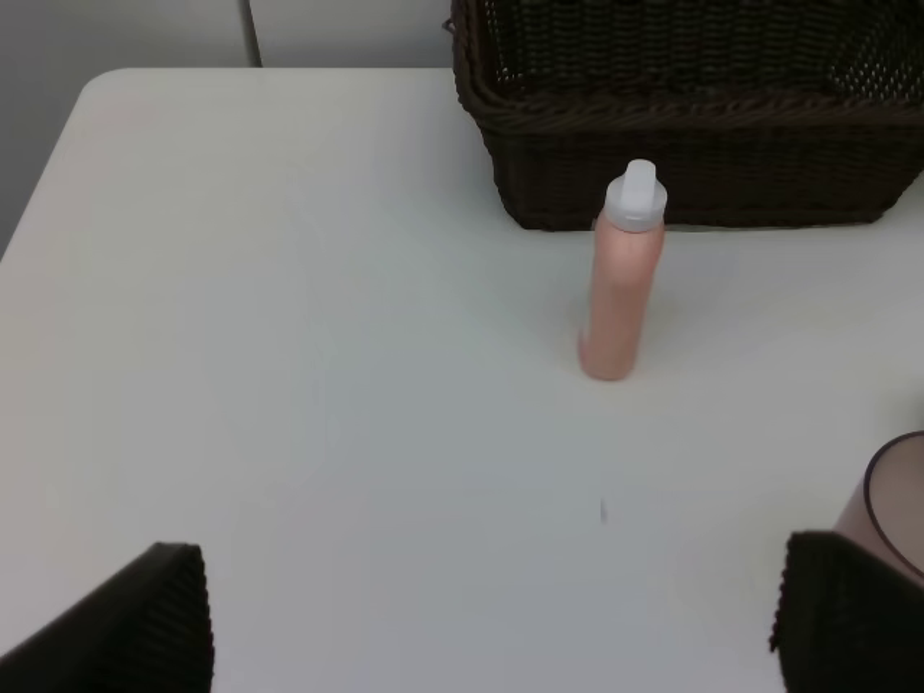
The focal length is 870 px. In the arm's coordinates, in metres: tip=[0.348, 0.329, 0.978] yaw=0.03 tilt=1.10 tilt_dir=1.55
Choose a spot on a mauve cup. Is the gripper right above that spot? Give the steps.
Mauve cup: pixel (884, 513)
Where the gripper would land: below the image
Gap right in the image ≈ 0.163 m
Gap up in the image ≈ 0.104 m
Image right, in the arm's axes = (cos(yaw), sin(yaw)) = (cos(0.03), sin(0.03)) = (1.000, 0.030)
Image up, in the arm's axes = (-sin(yaw), cos(yaw)) = (-0.030, 1.000)
Move = gap right × image right + gap up × image up = 0.163 × (1.000, 0.030) + 0.104 × (-0.030, 1.000) = (0.160, 0.109) m
Target = tip + move = (0.348, 0.329) + (0.160, 0.109) = (0.508, 0.438) m
Length of the move = √(0.160² + 0.109²) = 0.194 m
Lined up (within 0.02 m)? 0.194 ≥ 0.02, so no
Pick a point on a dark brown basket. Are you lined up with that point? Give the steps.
Dark brown basket: pixel (774, 111)
Where the gripper would land: below the image
Gap right in the image ≈ 0.171 m
Gap up in the image ≈ 0.330 m
Image right, in the arm's axes = (cos(yaw), sin(yaw)) = (cos(0.03), sin(0.03)) = (1.000, 0.030)
Image up, in the arm's axes = (-sin(yaw), cos(yaw)) = (-0.030, 1.000)
Move = gap right × image right + gap up × image up = 0.171 × (1.000, 0.030) + 0.330 × (-0.030, 1.000) = (0.161, 0.335) m
Target = tip + move = (0.348, 0.329) + (0.161, 0.335) = (0.509, 0.664) m
Length of the move = √(0.161² + 0.335²) = 0.372 m
Lined up (within 0.02 m)? 0.372 ≥ 0.02, so no
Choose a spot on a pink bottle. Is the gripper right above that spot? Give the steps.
Pink bottle: pixel (630, 223)
Where the gripper would land: below the image
Gap right in the image ≈ 0.083 m
Gap up in the image ≈ 0.239 m
Image right, in the arm's axes = (cos(yaw), sin(yaw)) = (cos(0.03), sin(0.03)) = (1.000, 0.030)
Image up, in the arm's axes = (-sin(yaw), cos(yaw)) = (-0.030, 1.000)
Move = gap right × image right + gap up × image up = 0.083 × (1.000, 0.030) + 0.239 × (-0.030, 1.000) = (0.076, 0.241) m
Target = tip + move = (0.348, 0.329) + (0.076, 0.241) = (0.424, 0.570) m
Length of the move = √(0.076² + 0.241²) = 0.253 m
Lined up (within 0.02 m)? 0.253 ≥ 0.02, so no
